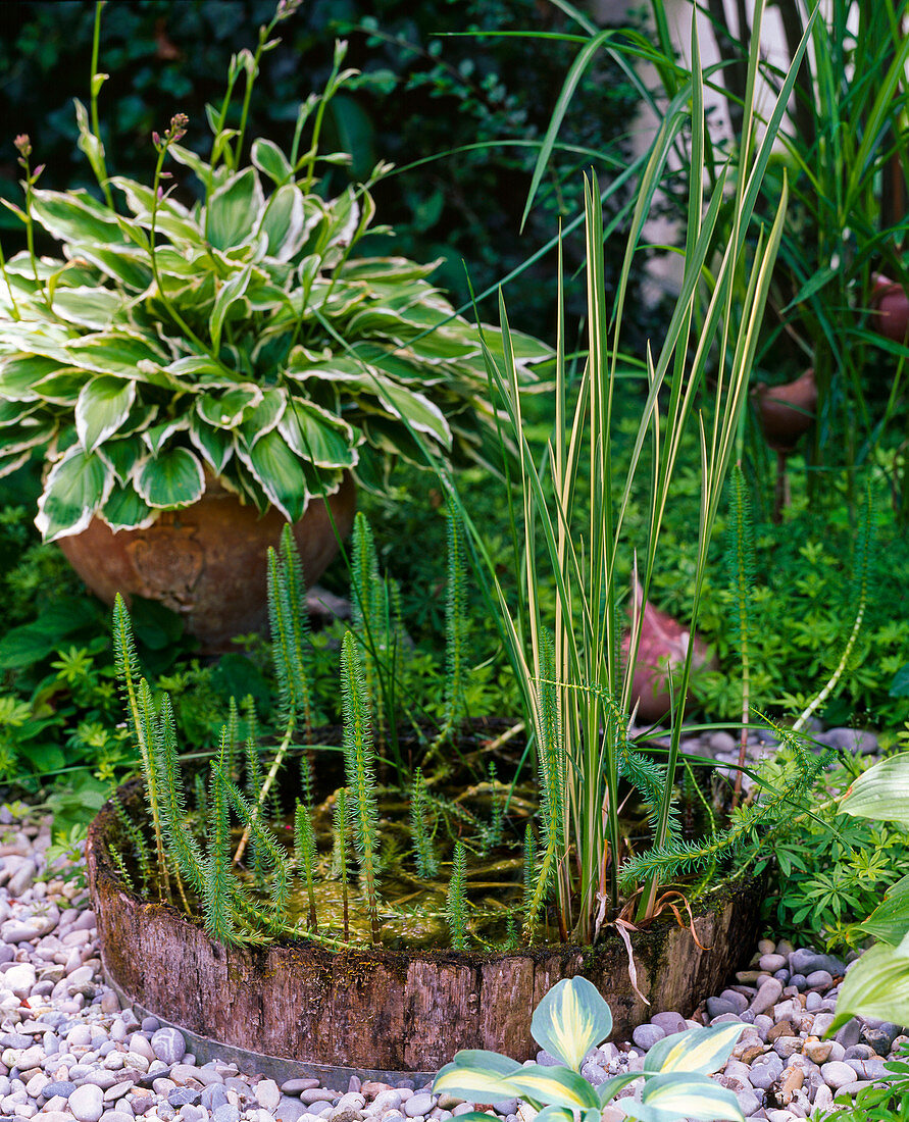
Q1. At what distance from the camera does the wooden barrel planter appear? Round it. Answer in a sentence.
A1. The camera sees the wooden barrel planter at a depth of 4 ft.

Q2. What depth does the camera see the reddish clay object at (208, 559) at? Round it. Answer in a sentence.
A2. Seen from the camera, the reddish clay object at (208, 559) lies at a depth of 7 ft.

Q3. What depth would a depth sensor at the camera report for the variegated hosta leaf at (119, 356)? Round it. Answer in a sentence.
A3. From where the picture was taken, the variegated hosta leaf at (119, 356) is about 6 ft away.

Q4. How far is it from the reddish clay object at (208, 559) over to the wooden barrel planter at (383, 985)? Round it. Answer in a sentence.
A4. Taking depth into account, the reddish clay object at (208, 559) and the wooden barrel planter at (383, 985) are 3 ft apart.

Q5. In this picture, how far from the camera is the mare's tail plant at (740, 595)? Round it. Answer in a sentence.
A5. The distance from the camera to the mare's tail plant at (740, 595) comes out to 5 ft.

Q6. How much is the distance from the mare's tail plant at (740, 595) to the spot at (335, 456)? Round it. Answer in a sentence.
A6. The spot at (335, 456) lies at a distance from the mare's tail plant at (740, 595) of about 2 ft.

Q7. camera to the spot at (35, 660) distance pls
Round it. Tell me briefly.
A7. The scene depth at the spot at (35, 660) is 6 ft.

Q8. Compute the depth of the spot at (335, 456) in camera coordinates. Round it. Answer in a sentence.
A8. Looking through the camera, the spot at (335, 456) is about 6 ft away.

